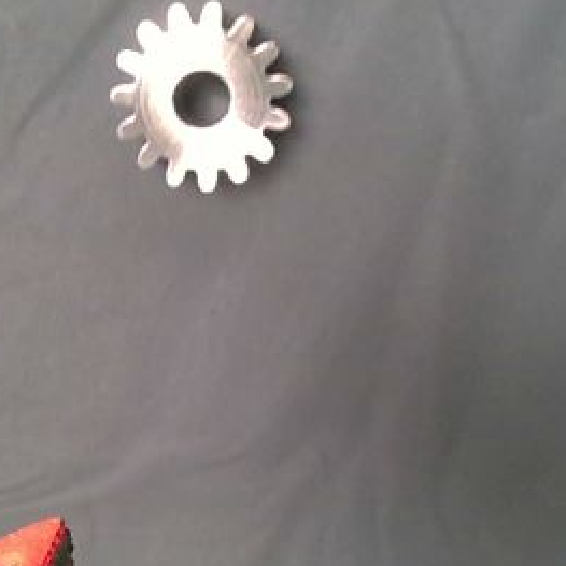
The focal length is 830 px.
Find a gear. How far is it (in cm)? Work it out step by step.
Pixel: (181, 50)
Edge pixels: (146, 19), (246, 160)
Apparent size = √((246 - 146)² + (160 - 19)²) = 173 px
True size ≈ 4.9 cm
Distance = focal length · true size / apparent size = 830 · 4.9 / 173 = 23.5 cm
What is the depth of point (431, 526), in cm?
29.5
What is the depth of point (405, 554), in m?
0.30
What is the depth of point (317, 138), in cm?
25.4
